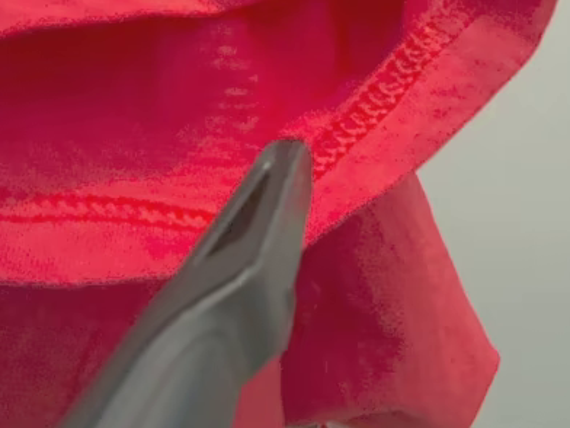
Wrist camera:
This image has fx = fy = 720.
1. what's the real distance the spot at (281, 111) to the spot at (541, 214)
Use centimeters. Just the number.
55
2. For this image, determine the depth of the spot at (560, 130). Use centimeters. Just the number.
60
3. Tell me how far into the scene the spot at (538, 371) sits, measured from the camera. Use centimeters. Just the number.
71
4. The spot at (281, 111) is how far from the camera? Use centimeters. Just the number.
14
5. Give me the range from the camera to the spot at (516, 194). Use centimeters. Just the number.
64
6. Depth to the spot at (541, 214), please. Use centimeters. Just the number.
64
